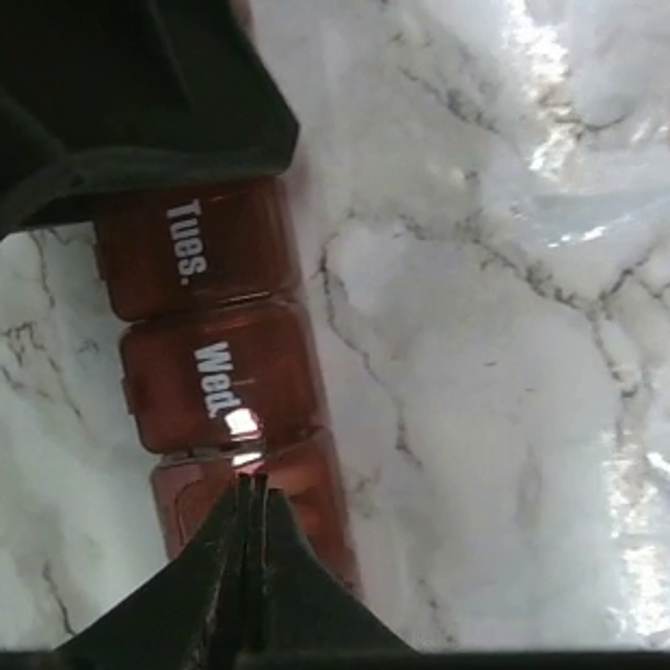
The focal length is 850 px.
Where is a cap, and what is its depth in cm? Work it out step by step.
Pixel: (184, 249)
Edges: (101, 263), (288, 229)
Size in pixels = √((288 - 101)² + (263 - 229)²) = 190 px
Actual size ≈ 4.0 cm
Distance = focal length × actual size / size in pixels = 850 × 4.0 / 190 = 17.9 cm
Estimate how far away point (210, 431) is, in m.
0.176
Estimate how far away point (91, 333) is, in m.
0.205
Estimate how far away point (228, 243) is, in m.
0.171
